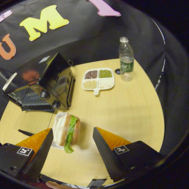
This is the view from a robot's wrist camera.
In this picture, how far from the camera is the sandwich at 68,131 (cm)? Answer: 17.9 cm.
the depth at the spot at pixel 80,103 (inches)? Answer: 14.1 in.
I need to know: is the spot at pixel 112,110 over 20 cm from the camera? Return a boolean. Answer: True
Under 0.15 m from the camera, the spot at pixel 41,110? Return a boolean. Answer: False
